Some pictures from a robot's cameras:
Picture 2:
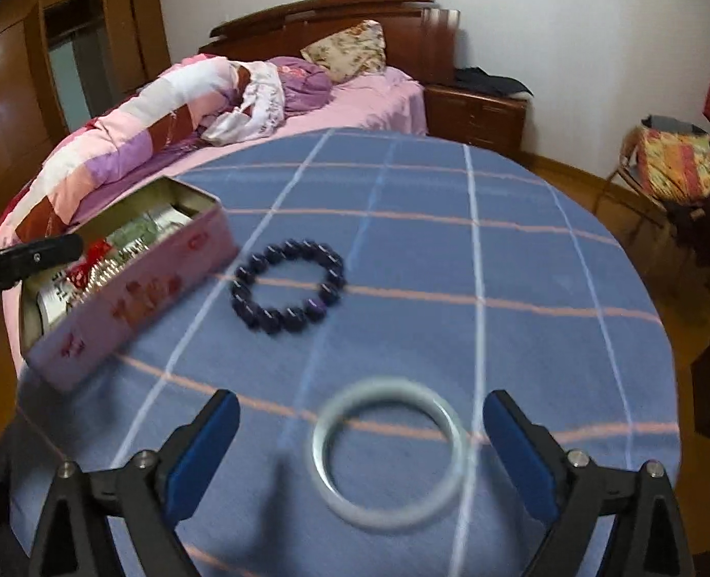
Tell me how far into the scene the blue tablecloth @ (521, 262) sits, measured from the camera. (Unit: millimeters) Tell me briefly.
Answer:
Somewhere near 211 mm.
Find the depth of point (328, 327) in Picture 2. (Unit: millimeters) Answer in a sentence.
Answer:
The depth is 188 mm.
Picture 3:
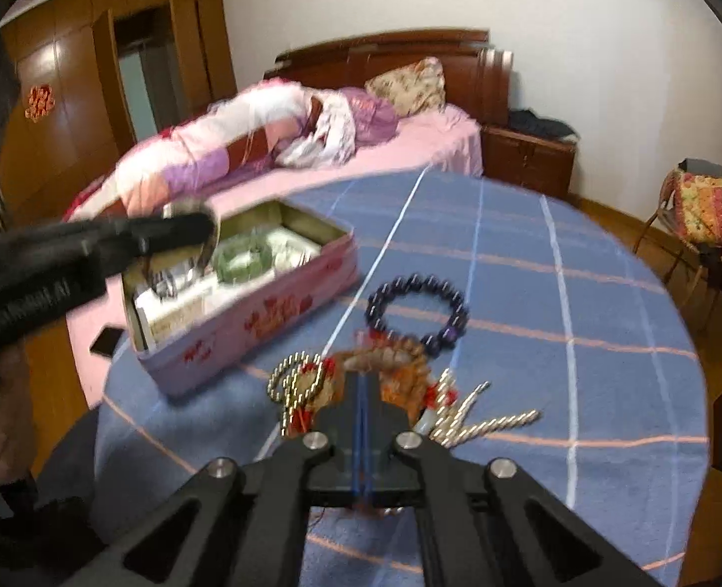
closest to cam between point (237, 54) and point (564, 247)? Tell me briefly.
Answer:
Going with point (564, 247).
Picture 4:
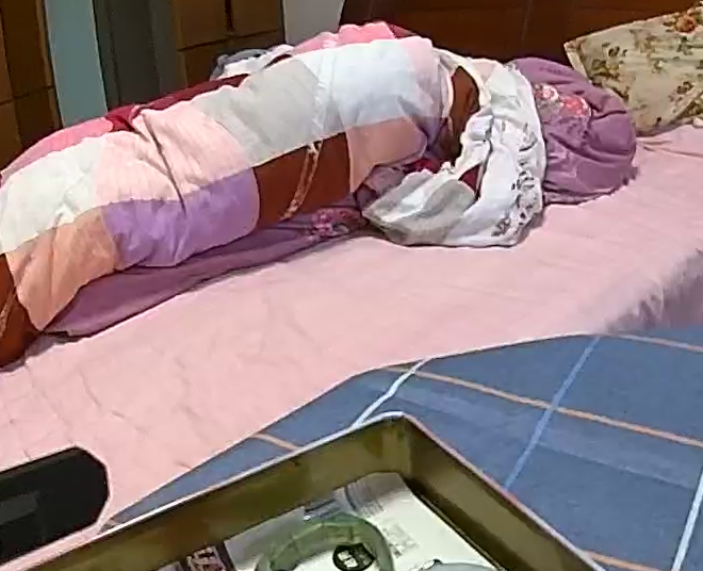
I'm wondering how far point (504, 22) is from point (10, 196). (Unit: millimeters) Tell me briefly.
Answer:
Somewhere around 1685 mm.
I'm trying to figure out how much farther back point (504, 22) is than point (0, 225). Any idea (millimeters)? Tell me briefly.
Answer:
Close to 1182 mm.
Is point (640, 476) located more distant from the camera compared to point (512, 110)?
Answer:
No.
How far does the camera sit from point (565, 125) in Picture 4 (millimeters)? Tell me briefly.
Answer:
1142 mm.
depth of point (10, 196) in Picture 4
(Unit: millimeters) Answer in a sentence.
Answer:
That's 889 mm.
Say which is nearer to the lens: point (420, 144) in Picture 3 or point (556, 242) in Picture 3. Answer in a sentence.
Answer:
Point (556, 242) in Picture 3 is closest.
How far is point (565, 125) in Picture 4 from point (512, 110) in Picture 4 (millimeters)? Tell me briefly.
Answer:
Roughly 105 mm.
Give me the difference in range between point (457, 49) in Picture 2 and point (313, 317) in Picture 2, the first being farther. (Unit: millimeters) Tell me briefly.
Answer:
Around 1214 mm deeper.
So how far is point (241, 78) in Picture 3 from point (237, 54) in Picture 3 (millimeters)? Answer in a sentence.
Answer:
It comes to 299 mm.
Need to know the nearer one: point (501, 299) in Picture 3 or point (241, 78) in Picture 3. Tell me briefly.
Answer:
Point (501, 299) in Picture 3, it seems.
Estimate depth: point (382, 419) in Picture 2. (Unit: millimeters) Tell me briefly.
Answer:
146 mm or so.
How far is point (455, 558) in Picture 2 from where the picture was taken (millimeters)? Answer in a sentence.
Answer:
That's 89 mm.
